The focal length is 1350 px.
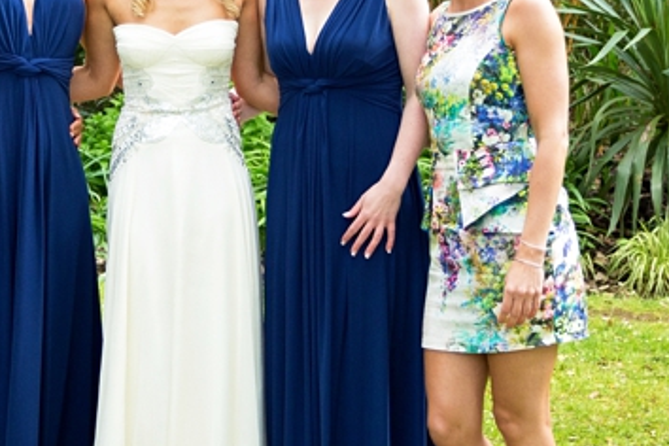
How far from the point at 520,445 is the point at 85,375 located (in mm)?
1190

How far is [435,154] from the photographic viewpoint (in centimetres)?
346

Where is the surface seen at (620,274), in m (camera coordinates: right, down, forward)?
(1.53, 0.28, 7.55)

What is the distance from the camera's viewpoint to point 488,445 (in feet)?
11.7

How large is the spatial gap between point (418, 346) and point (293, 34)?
0.89 meters

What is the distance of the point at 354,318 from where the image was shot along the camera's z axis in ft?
11.8

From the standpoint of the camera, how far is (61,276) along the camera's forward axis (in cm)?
361

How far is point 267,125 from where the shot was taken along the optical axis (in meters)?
8.26

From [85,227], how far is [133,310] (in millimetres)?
274

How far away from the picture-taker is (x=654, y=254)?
293 inches

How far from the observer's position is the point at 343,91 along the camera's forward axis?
11.8 ft

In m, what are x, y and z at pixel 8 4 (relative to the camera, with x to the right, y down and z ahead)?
(-0.87, -0.58, 3.51)

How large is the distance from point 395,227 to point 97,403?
966 millimetres

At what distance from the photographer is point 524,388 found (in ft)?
11.1

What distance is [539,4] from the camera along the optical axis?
10.7 ft

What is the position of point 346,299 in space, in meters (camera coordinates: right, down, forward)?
(0.03, 0.20, 3.59)

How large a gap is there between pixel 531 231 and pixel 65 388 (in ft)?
4.45

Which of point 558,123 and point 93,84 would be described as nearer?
point 558,123

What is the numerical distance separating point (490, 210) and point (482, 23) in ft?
1.49
